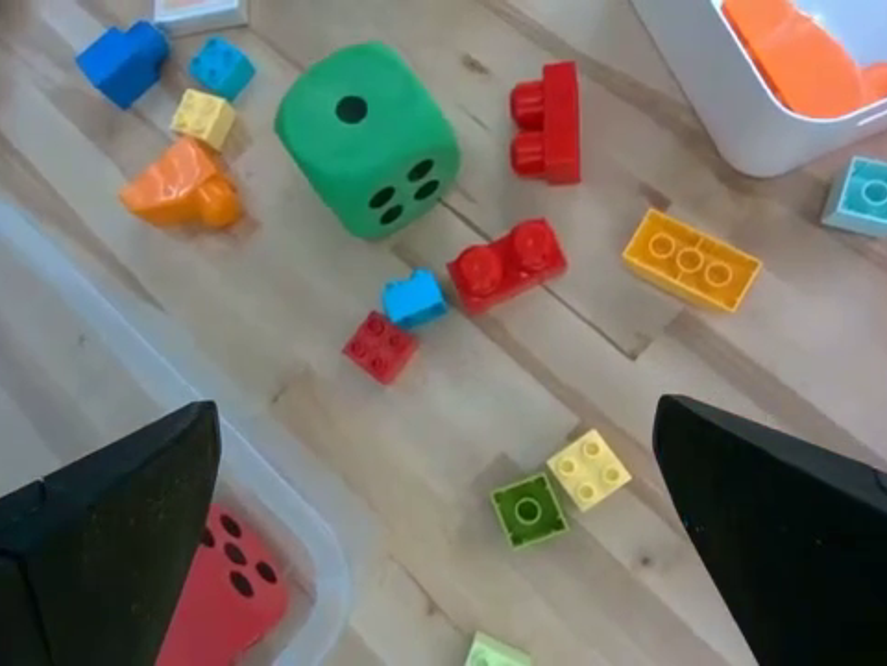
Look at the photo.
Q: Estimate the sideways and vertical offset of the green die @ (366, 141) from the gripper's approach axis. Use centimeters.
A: left: 2.6 cm; up: 3.8 cm
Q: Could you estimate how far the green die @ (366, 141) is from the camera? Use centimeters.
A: around 31.3 cm
